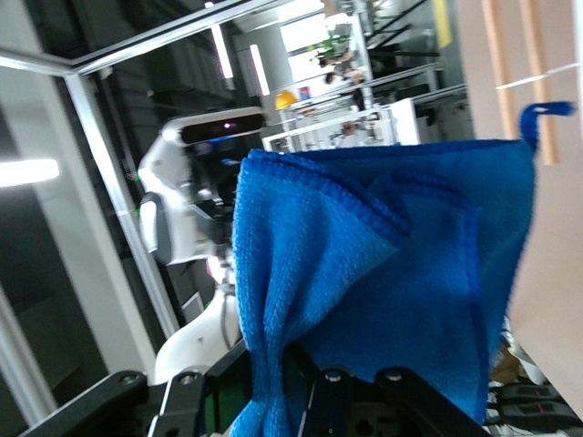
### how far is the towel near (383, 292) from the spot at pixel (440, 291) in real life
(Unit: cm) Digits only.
2.2

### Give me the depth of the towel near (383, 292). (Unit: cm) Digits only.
13.5

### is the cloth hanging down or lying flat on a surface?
hanging down

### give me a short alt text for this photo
a blue towel hangs in front of a gripper, with a white robot arm and a metal frame behind it.

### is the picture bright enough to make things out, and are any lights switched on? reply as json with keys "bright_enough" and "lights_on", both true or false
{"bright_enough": true, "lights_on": true}

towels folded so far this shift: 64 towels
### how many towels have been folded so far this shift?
64 towels

